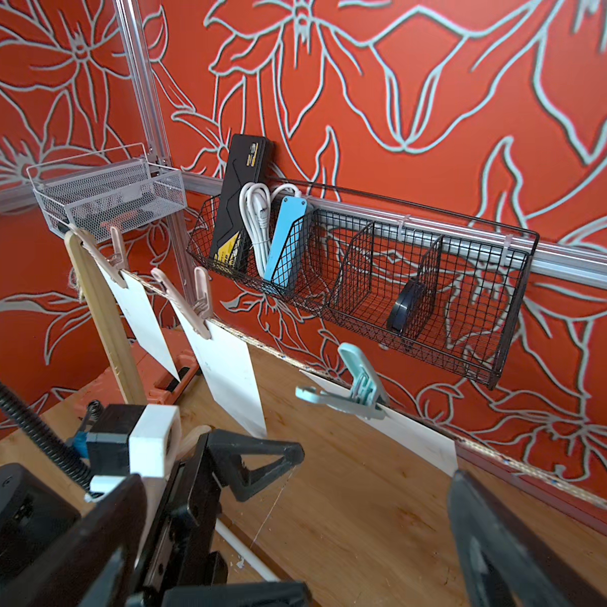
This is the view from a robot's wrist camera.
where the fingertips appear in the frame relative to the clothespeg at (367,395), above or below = below
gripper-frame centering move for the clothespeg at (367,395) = 4cm right and 4cm down
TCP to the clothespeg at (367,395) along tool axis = 8cm
